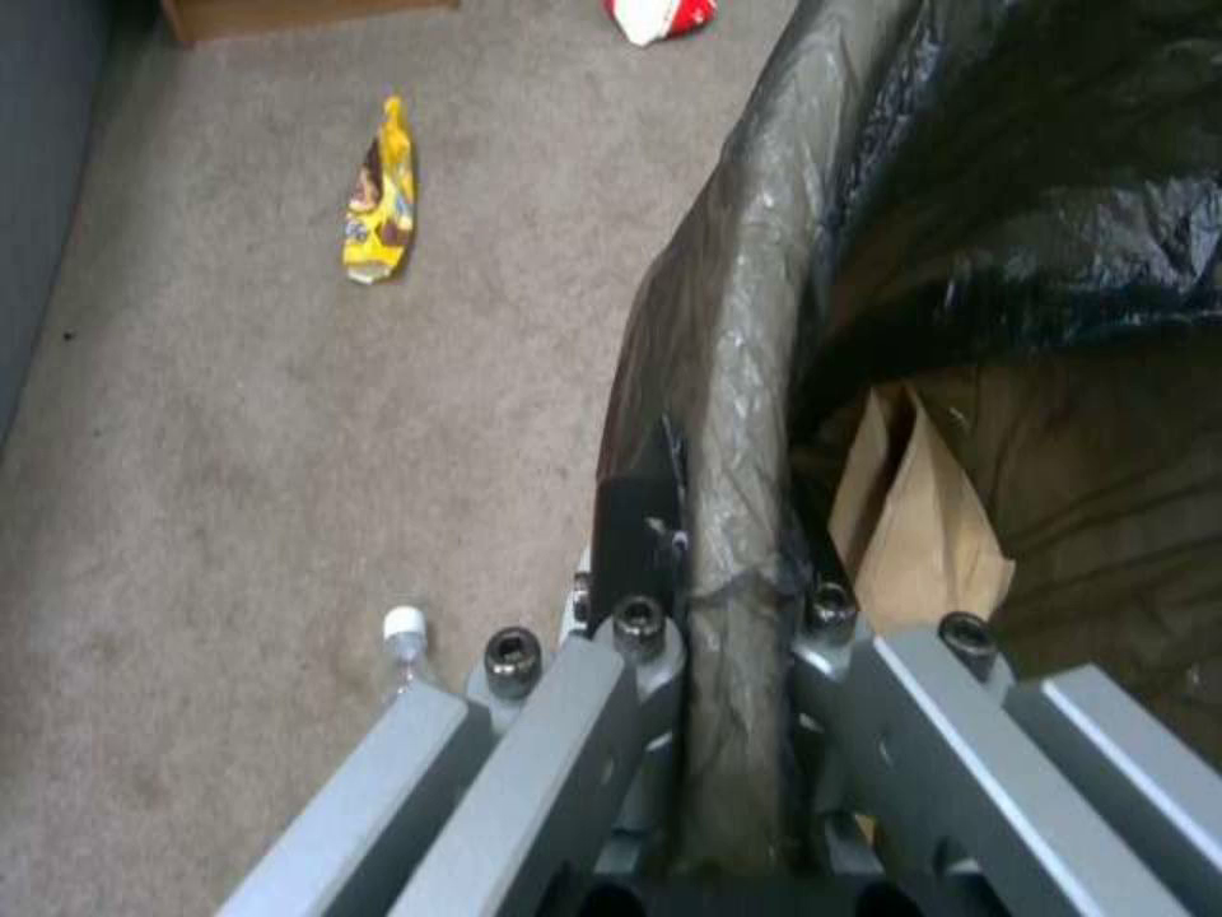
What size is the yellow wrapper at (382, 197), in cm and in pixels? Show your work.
Actual size ≈ 20.2 cm
Endpoints: (373, 281), (393, 95)
Apparent size = √((393 − 373)² + (281 − 95)²) = 187 px
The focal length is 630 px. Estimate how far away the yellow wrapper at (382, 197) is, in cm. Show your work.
Depth = focal length × actual size / apparent size = 630 × 20.2 / 187 = 68.1 cm
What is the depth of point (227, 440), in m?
0.600
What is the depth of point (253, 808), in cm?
47.0
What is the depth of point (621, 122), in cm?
80.4
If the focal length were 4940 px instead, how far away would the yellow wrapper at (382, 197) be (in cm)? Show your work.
Depth = focal length × actual size / apparent size = 4940 × 20.2 / 187 = 533.6 cm
